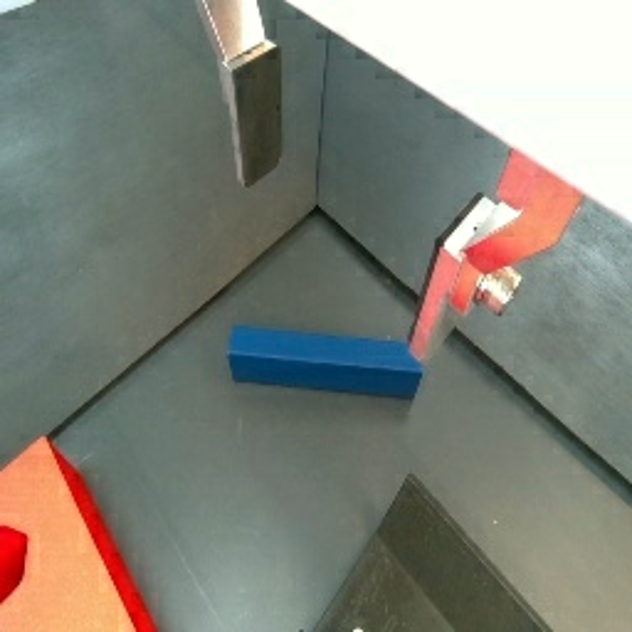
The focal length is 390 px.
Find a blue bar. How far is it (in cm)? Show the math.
Location: (255, 354)
Edge pixels: (228, 352), (419, 372)
Apparent size = √((419 − 228)² + (372 − 352)²) = 192 px
Real size ≈ 14.6 cm
Distance = focal length × real size / apparent size = 390 × 14.6 / 192 = 29.7 cm
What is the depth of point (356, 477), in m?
0.286
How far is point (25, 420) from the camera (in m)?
0.283
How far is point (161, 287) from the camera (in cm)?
33.1
